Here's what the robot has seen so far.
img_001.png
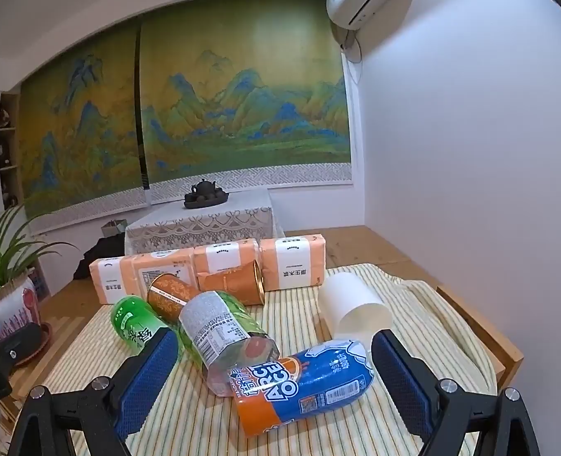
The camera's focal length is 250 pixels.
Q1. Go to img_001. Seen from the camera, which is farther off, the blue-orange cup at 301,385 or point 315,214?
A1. point 315,214

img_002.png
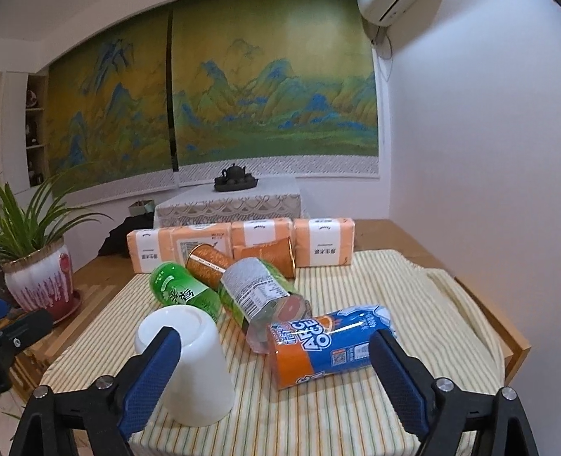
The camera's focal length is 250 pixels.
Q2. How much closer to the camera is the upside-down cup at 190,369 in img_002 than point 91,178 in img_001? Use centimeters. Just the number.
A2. 141.9

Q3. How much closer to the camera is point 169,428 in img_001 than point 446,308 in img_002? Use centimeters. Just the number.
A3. 14.7

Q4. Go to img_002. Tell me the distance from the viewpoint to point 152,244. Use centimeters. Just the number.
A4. 45.8

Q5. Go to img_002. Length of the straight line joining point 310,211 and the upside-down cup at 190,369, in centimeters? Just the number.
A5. 174.7

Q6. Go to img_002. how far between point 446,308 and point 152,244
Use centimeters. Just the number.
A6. 53.9

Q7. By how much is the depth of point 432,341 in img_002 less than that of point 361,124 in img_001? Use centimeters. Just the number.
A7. 142.7

